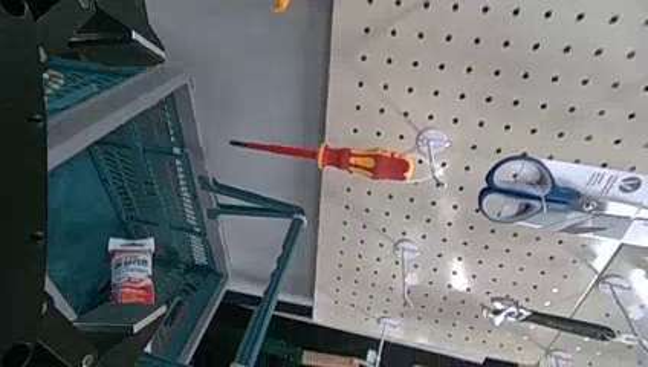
1. Estimate how far from the lens the scissors at pixel 528,188 is.
It's 31.6 cm away.
2. The scissors at pixel 528,188 to the surface at 344,329, how far?
I'd say 44.7 cm.
3. how far the surface at 372,286 from the surface at 207,104
Estimated: 38.6 cm.
4. Can you tell how far the surface at 372,286 is from the camera?
55.0 cm.
5. whether the surface at 262,337 is farther from the viewer than the surface at 419,228
no
6. Between the surface at 89,152 and the surface at 207,104, what's closest to the camera?
It looks like the surface at 89,152 is nearer.
